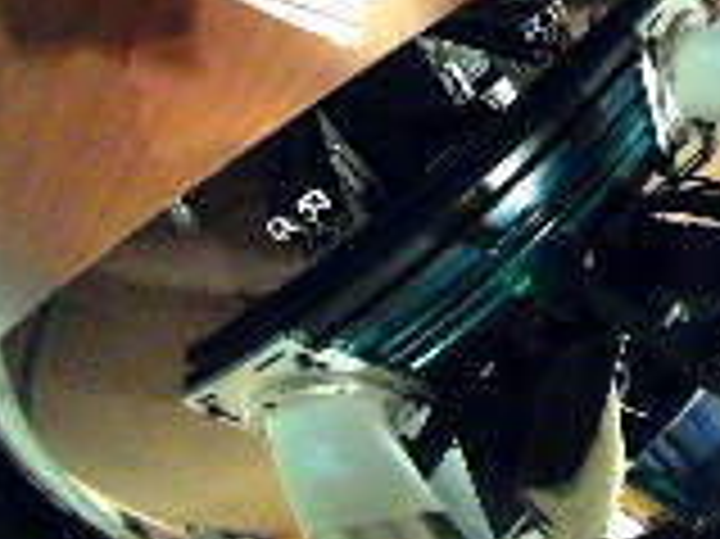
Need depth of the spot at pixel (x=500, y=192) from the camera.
23.2 cm.

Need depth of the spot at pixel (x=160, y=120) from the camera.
10.4 cm.

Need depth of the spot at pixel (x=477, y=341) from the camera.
34.0 cm.

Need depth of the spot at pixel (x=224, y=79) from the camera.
9.8 cm.

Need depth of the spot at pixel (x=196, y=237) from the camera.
97.1 cm.

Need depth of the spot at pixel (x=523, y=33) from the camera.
19.4 cm.

